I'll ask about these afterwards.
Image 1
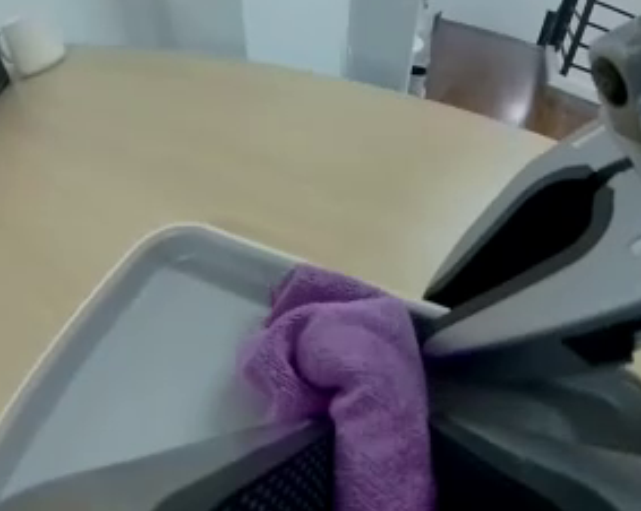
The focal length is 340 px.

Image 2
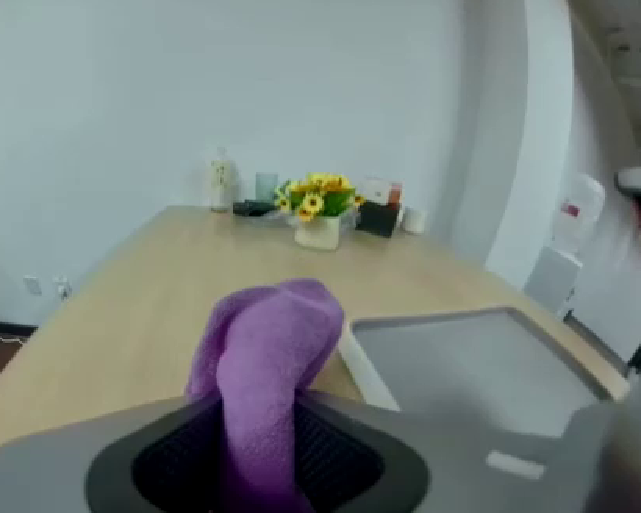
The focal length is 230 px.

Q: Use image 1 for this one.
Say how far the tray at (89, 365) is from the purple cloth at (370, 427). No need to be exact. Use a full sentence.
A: Taking depth into account, the tray at (89, 365) and the purple cloth at (370, 427) are 129 mm apart.
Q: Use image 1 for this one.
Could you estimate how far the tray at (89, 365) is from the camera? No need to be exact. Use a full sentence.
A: The tray at (89, 365) appears at a camera distance of 139 mm.
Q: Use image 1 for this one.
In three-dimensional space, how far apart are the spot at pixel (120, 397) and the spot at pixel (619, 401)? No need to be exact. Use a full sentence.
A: Measured in 3D, the distance from the spot at pixel (120, 397) to the spot at pixel (619, 401) is 224 mm.
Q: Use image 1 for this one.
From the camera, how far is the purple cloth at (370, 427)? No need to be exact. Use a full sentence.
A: The purple cloth at (370, 427) lies at roughly 86 mm from the camera.
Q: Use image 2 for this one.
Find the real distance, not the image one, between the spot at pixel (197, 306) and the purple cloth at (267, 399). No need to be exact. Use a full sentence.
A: Measured point to point, the spot at pixel (197, 306) and the purple cloth at (267, 399) are 229 mm apart.
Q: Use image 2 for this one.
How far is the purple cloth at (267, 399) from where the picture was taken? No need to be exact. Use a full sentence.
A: The purple cloth at (267, 399) appears at a camera distance of 87 mm.
